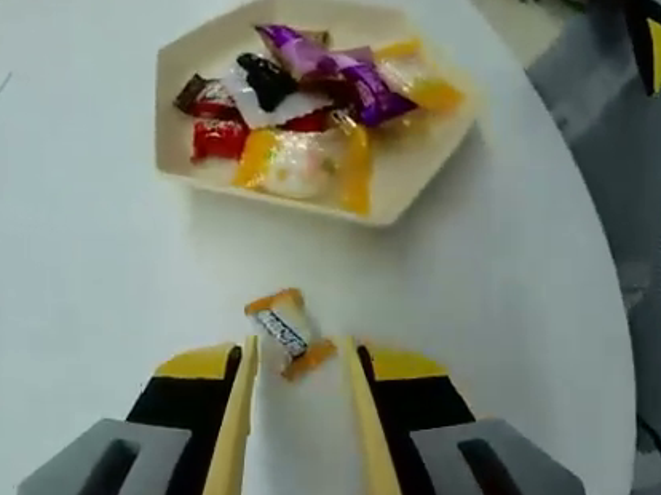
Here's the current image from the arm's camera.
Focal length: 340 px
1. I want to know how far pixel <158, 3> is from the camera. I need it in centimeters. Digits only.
27.0
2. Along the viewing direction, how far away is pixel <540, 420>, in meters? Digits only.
0.145
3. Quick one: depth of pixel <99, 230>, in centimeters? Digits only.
16.6
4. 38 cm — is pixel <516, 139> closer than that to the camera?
yes
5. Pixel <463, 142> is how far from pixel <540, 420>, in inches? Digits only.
7.3
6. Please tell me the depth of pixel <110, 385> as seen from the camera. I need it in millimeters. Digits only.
135
